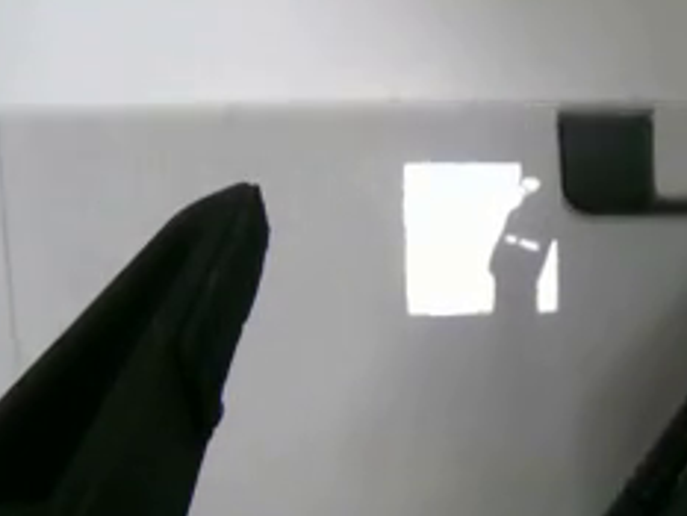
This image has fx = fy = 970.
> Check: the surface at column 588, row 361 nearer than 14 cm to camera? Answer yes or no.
No.
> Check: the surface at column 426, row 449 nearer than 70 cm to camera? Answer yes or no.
Yes.
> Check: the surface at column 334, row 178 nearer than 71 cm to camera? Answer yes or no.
Yes.
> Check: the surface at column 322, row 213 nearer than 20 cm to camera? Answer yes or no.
No.
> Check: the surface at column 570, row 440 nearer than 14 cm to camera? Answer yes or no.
No.
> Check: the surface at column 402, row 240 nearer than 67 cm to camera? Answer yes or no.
Yes.
